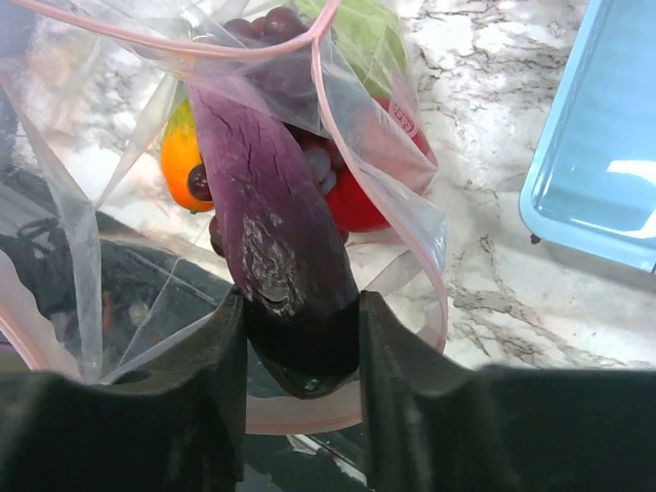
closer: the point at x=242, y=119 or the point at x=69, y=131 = point at x=242, y=119
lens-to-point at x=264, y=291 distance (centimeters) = 12.8
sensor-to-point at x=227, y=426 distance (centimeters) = 8.4
